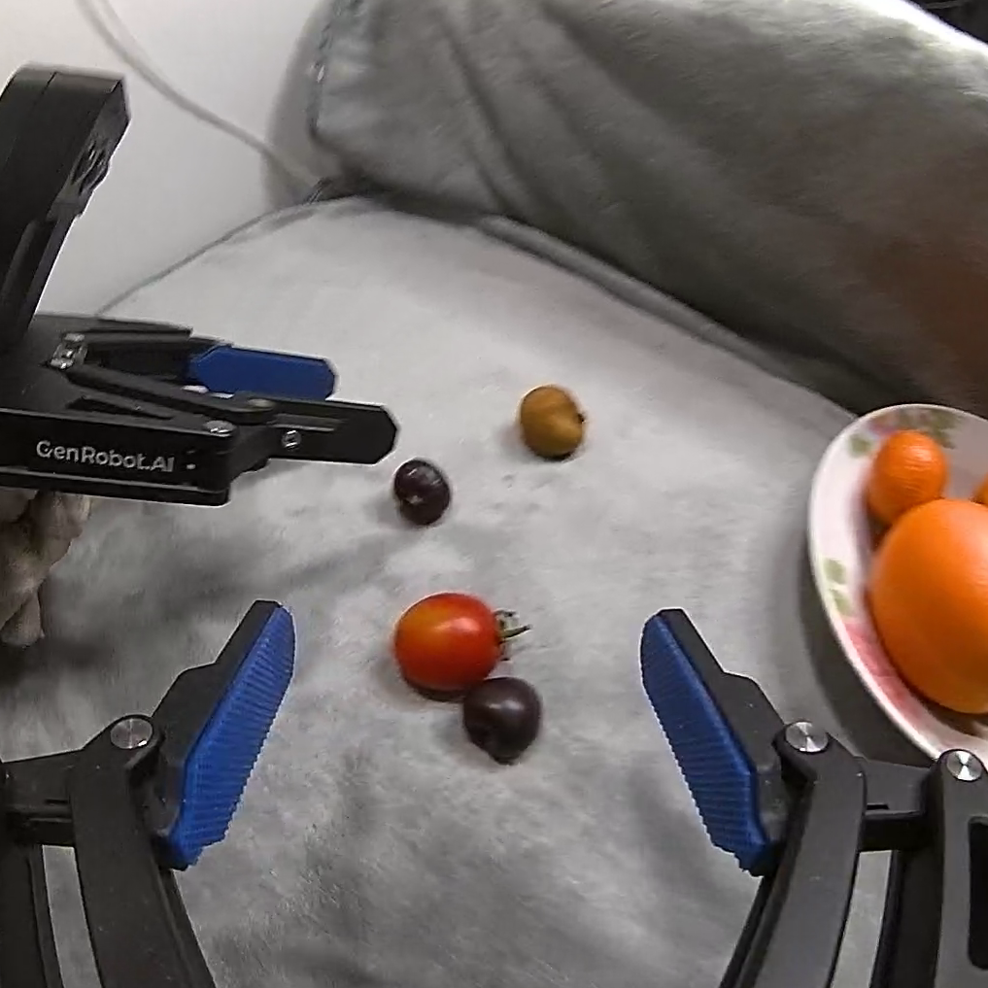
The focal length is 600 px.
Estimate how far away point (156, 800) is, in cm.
6.3
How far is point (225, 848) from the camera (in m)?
0.14
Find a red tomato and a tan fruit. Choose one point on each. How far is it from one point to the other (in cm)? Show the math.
Red tomato: at (446, 641), depth ≈ 17.0 cm
Tan fruit: at (553, 421), depth ≈ 23.8 cm
Gap in the image plane ≈ 8.0 cm
Depth gap = 23.8 - 17.0 = 6.8 cm
Distance = √(gap in the image plane² + depth gap²) = √(8.0² + 6.8²) = 10.5 cm
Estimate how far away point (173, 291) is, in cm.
38.2
